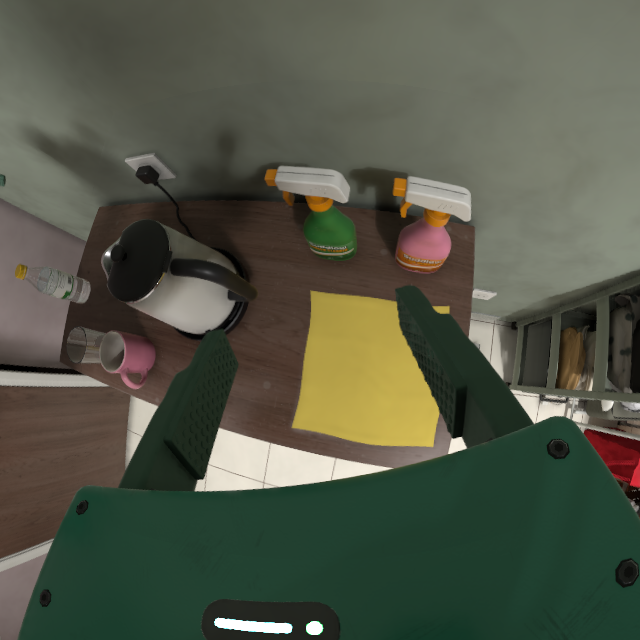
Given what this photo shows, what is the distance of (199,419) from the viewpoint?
0.10 m

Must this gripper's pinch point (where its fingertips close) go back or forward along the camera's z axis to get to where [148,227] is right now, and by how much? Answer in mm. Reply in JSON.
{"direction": "forward", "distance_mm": 204}

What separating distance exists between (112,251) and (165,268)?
87 mm

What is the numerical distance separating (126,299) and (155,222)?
0.357 feet

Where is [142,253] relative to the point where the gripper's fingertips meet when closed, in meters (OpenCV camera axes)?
(-0.224, -0.088, 0.195)

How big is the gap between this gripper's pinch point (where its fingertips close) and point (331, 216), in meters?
0.29

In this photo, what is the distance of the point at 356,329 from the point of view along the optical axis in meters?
0.51

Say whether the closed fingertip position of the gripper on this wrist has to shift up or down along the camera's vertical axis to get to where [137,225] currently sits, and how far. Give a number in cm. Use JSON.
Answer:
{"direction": "up", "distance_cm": 13.2}

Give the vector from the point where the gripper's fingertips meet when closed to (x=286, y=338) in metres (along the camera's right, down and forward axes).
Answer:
(-0.054, 0.030, 0.379)

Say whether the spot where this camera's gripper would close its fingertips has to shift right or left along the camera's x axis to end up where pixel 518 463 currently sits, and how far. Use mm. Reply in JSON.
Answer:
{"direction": "right", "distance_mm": 35}

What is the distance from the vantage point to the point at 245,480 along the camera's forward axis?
4.183 ft

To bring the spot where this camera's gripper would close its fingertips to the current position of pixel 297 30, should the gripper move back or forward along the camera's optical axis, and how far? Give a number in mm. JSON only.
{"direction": "forward", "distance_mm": 58}

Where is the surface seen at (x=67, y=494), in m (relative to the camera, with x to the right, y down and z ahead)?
(-1.204, 0.832, 0.932)

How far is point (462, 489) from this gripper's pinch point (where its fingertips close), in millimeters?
114

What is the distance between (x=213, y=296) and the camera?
45.4 cm

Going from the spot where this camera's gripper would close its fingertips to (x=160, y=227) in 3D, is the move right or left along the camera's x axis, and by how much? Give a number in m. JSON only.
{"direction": "left", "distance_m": 0.204}

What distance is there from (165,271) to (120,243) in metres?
0.10

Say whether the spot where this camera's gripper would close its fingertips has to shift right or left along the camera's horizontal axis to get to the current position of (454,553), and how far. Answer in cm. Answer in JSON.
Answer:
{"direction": "right", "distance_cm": 2.1}

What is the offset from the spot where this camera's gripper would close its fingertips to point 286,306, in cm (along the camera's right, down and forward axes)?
(-5.5, -2.6, 38.8)

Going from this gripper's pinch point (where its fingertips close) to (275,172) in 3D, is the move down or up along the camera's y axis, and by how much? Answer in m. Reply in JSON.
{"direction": "up", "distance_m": 0.176}
